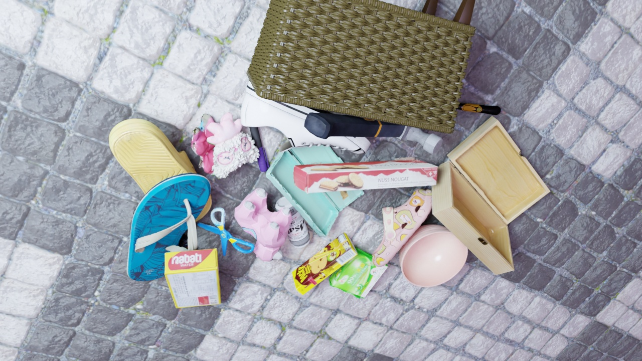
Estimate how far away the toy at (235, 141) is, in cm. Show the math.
Edges: (209, 121), (235, 170)
True size across the line of sight ≈ 9.7 cm
Size in the image = √((235 − 209)² + (170 − 121)²) = 55 px
Focal length ≈ 460 px
Distance from the camera = focal length × true size ÷ size in the image = 460 × 9.7 ÷ 55 = 81.1 cm
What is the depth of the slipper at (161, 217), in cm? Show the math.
Edges: (201, 175), (129, 277)
True size across the line of sight ≈ 22.4 cm
Size in the image = √((201 − 129)² + (277 − 175)²) = 125 px
Distance from the camera = focal length × true size ÷ size in the image = 460 × 22.4 ÷ 125 = 82.4 cm
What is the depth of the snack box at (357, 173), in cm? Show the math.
Edges: (293, 179), (438, 171)
True size across the line of sight ≈ 27.3 cm
Size in the image = √((438 − 293)² + (179 − 171)²) = 145 px
Distance from the camera = focal length × true size ÷ size in the image = 460 × 27.3 ÷ 145 = 86.6 cm
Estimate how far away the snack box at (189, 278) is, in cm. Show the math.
Edges: (192, 250), (192, 307)
True size across the line of sight ≈ 10.9 cm
Size in the image = 307 − 250 = 57 px
Distance from the camera = focal length × true size ÷ size in the image = 460 × 10.9 ÷ 57 = 88.0 cm
